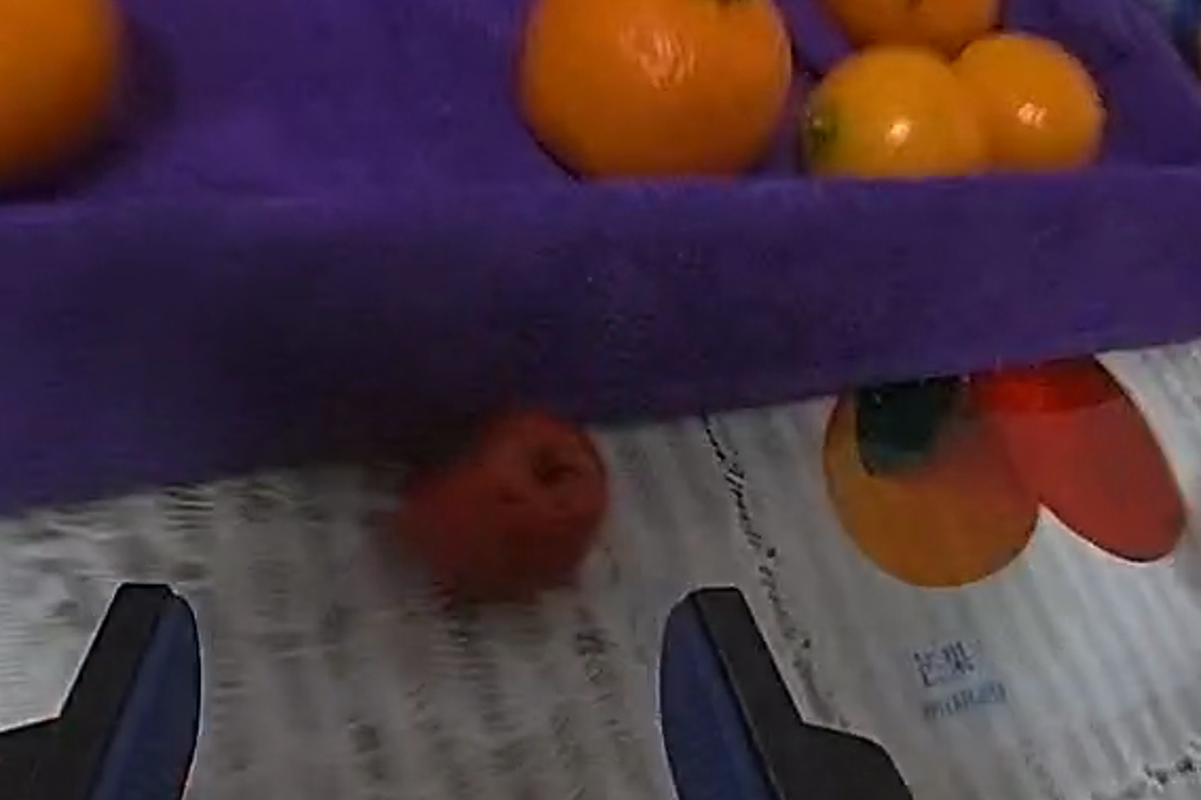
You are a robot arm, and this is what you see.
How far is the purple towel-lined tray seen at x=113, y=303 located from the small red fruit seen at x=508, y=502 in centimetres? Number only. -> 5.0
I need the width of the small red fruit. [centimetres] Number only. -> 2.7
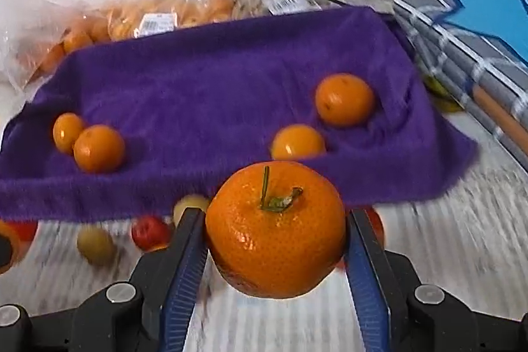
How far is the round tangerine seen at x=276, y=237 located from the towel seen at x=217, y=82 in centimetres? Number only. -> 27.2
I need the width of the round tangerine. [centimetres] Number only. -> 4.0
